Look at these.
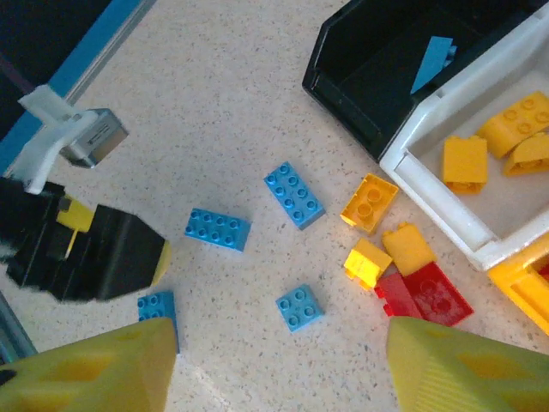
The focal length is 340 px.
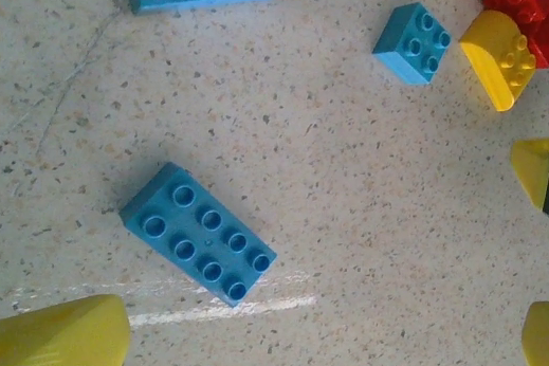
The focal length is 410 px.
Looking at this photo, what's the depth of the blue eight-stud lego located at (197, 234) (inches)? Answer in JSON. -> {"result_in": 6.9}
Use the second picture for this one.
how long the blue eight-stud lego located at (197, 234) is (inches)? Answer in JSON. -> {"result_in": 2.6}
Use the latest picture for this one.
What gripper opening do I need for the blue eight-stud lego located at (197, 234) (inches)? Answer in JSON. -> {"result_in": 1.2}
